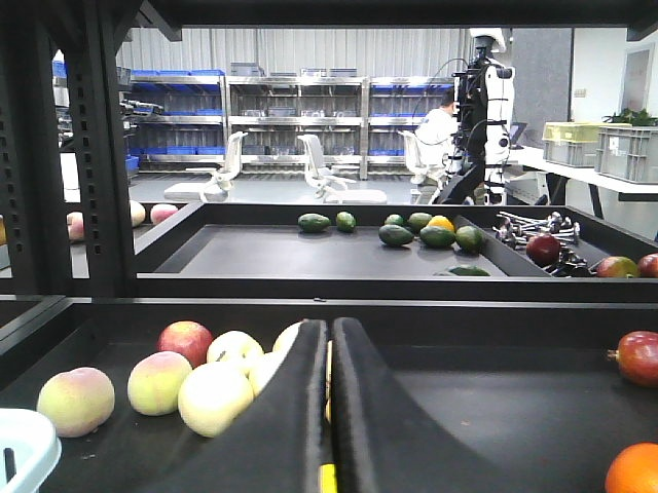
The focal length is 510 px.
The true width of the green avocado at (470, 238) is 0.068 m.
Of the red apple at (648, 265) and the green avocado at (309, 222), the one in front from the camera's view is the red apple.
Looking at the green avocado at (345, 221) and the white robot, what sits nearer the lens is the green avocado.
